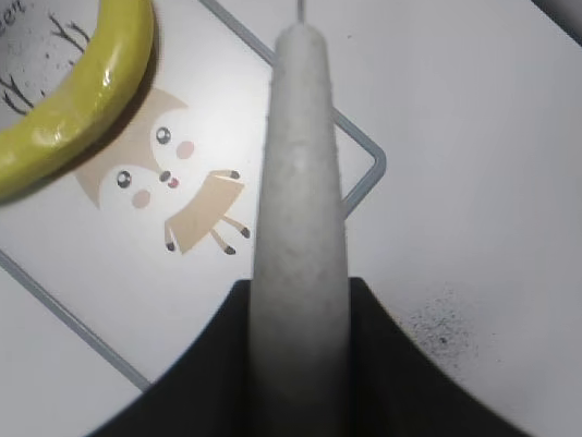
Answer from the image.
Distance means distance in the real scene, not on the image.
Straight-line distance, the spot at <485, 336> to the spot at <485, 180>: 4.1 inches.
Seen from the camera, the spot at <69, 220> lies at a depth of 14.2 inches.
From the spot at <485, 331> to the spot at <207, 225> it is 7.8 inches.
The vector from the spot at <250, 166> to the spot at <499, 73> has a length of 7.0 inches.
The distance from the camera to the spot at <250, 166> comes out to 14.1 inches.
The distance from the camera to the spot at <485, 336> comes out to 14.0 inches.
